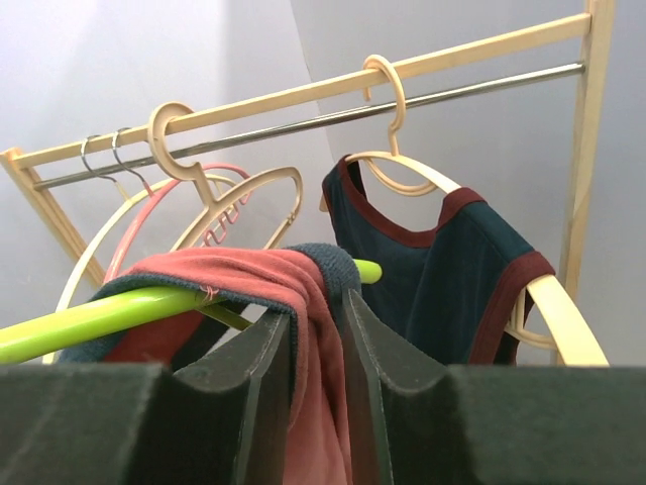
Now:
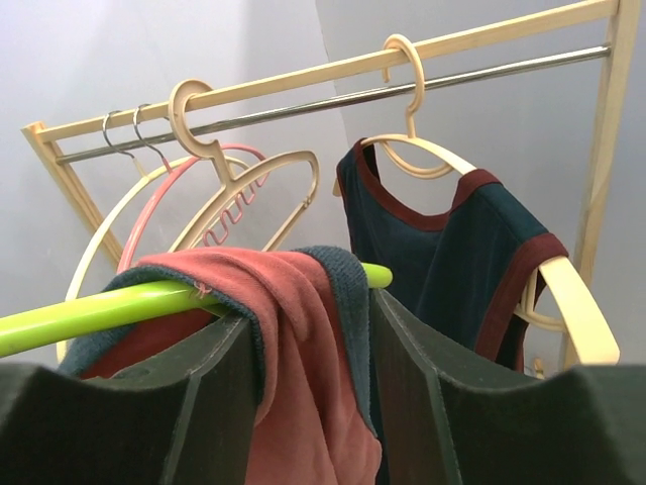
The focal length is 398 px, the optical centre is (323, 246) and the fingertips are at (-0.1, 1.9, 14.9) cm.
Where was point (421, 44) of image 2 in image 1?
[400, 64]
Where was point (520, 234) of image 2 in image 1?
[506, 254]
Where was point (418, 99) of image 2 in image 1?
[399, 118]
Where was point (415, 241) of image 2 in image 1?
[403, 258]
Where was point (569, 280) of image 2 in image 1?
[557, 298]
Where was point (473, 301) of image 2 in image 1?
[464, 319]
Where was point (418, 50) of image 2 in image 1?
[397, 69]
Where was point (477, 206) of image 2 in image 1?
[463, 225]
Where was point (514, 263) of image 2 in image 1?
[502, 282]
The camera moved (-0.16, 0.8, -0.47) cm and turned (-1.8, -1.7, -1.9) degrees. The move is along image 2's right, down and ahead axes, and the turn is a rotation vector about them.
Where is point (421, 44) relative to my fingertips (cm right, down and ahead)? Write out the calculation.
Same point in image 1: (400, 64)
Lens distortion: small
Corrected for the turn = (400, 64) rotated by (1.8, 1.7, 1.9) degrees = (420, 50)
Shift in y = 50 - 44 = 6 px, too small to triangulate
Depth ~ 32.1 cm
Right of the camera ~ 8.0 cm
Down from the camera ~ -16.5 cm
From the fingertips = (right, down, depth) - fingertips = (8.0, -16.5, 32.1) - (-0.1, 1.9, 14.9) = (8.1, -18.4, 17.2) cm
Between the fingers? no
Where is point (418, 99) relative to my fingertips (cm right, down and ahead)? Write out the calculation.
Same point in image 1: (399, 118)
Lens distortion: small
Corrected for the turn = (399, 118) rotated by (1.8, 1.7, 1.9) degrees = (417, 106)
Shift in y = 106 - 99 = 7 px, too small to triangulate
Depth ~ 33.5 cm
Right of the camera ~ 8.1 cm
Down from the camera ~ -12.5 cm
From the fingertips = (right, down, depth) - fingertips = (8.1, -12.5, 33.5) - (-0.1, 1.9, 14.9) = (8.2, -14.4, 18.6) cm
Between the fingers? no
